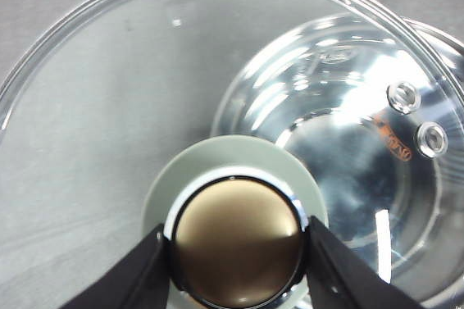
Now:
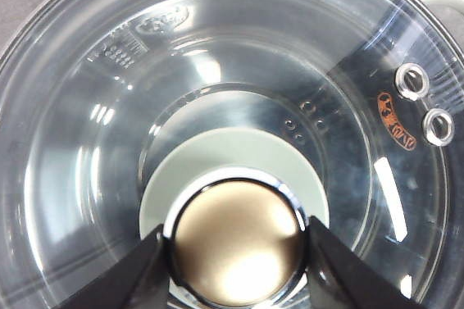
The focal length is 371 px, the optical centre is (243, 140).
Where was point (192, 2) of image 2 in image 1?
[365, 42]
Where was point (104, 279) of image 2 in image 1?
on the gripper
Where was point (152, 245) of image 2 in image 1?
on the gripper
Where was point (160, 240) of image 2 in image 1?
on the gripper
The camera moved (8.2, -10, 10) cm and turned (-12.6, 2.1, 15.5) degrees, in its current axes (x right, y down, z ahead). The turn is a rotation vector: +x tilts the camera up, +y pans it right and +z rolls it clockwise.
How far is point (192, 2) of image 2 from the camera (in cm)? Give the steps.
In image 1: (365, 42)
Lens distortion: small
Without the rotation = (365, 42) rotated by (12.6, -2.1, -15.5) degrees = (317, -81)
Parallax in x = 317 - 192 = 125 px
Pixels from centre = 317 - 243 = 74 px
Depth = (focal length · move right - pixels from centre · move ahead) / parallax = (371 · 8.2 - 74 · 10) / 125 = (3042.2 - 740) / 125 = 2302.2 / 125 = 18.4 cm
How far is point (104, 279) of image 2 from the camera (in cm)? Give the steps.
In image 1: it moves with the camera, so can't triangulate
Estimated depth ≈ 8.7 cm
